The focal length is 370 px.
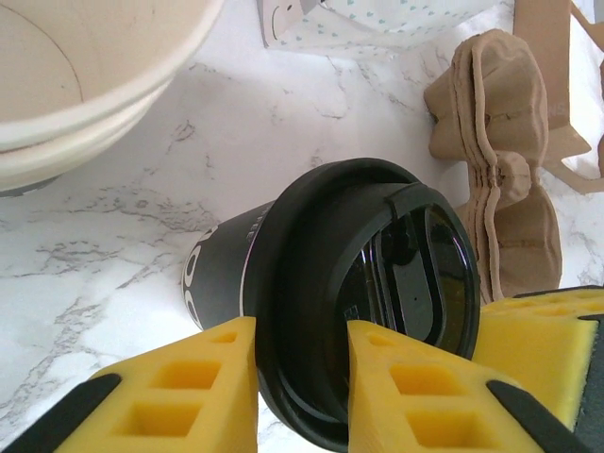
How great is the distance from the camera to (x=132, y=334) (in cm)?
17.5

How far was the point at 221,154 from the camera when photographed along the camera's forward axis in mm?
205

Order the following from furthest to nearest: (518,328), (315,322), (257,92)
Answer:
1. (257,92)
2. (518,328)
3. (315,322)

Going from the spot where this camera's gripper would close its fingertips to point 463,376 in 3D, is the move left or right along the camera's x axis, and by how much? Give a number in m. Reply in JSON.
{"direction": "right", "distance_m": 0.028}

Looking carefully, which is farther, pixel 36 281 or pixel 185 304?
pixel 185 304

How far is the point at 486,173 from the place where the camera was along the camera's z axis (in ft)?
0.874

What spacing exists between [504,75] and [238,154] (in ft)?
0.779

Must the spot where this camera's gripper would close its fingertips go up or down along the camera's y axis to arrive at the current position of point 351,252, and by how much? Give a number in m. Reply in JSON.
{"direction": "up", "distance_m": 0.023}

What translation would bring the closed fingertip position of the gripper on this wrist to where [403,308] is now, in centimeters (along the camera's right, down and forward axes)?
(2.7, -0.7, 0.6)

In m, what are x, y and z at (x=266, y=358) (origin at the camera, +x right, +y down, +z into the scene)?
(-0.008, 0.033, 0.090)

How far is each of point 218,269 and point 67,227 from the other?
0.257ft

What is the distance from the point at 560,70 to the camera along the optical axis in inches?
13.85

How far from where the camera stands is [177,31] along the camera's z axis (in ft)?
0.174

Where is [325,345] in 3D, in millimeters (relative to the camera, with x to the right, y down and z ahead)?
(6, 28, 85)

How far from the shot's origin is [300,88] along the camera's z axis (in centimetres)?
23.8

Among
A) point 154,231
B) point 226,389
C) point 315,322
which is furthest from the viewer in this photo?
point 154,231

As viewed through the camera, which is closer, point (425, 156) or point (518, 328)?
point (518, 328)

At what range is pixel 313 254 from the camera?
3.63 inches

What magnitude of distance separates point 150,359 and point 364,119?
0.236 meters

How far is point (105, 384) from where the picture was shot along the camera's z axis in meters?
0.062

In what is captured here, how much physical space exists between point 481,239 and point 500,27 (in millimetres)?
275

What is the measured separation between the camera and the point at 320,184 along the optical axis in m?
0.102

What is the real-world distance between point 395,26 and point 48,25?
0.547 ft

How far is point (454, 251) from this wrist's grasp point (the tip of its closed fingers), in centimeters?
5.6

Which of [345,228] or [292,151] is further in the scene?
[292,151]

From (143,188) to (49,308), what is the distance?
0.218 feet

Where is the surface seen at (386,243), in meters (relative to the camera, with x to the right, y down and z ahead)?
(0.023, 0.005, 0.098)
